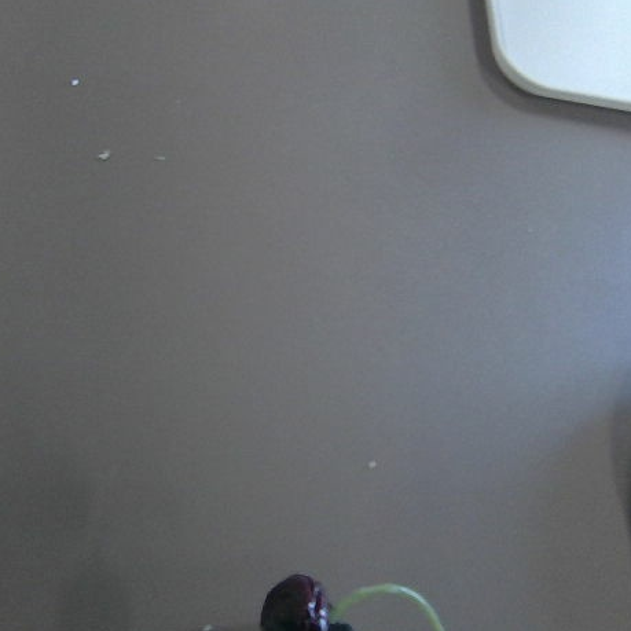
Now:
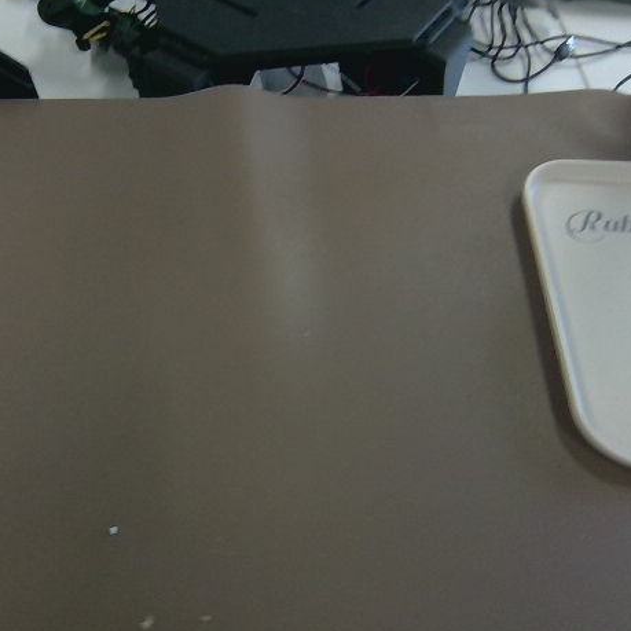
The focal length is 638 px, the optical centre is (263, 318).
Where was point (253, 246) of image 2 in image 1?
out of view
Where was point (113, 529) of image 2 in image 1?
[75, 81]
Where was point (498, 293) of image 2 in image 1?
out of view
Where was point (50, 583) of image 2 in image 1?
[12, 115]
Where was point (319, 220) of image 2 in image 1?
out of view
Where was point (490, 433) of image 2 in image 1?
[419, 58]
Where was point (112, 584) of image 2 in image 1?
[74, 123]
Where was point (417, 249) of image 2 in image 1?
out of view
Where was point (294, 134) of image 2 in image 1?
out of view
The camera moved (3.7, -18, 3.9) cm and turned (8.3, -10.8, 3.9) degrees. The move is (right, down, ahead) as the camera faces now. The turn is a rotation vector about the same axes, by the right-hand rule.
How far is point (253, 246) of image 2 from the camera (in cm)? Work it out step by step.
In image 1: out of view, so can't triangulate
Depth by eye ≈ 42.6 cm
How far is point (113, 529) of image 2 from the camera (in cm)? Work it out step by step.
In image 1: (75, 81)
Lens distortion: small
Without the rotation = (75, 81) rotated by (-8.3, 10.8, -3.9) degrees = (194, 197)
Parallax in y = 197 − 529 = -332 px
Pixels from centre = 197 − 318 = -121 px
Depth = (focal length × move down − pixels from centre × move ahead) ÷ parallax = (638 × (-18) − (-121) × 3.9) ÷ (-332) = (-11484 − (-471.9)) ÷ (-332) = -11012.1 ÷ (-332) = 33.2 cm
